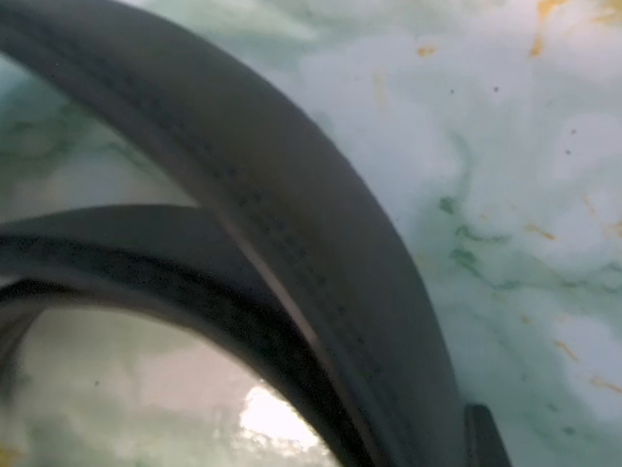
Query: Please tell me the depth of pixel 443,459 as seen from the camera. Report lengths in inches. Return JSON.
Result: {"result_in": 2.5}
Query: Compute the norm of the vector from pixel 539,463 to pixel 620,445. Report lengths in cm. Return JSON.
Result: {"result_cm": 1.6}
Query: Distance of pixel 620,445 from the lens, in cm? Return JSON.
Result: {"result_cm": 9.1}
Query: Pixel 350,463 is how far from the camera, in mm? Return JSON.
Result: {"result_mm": 61}
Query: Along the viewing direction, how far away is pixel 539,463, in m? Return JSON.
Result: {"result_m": 0.097}
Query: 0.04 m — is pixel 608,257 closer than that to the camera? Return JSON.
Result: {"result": false}
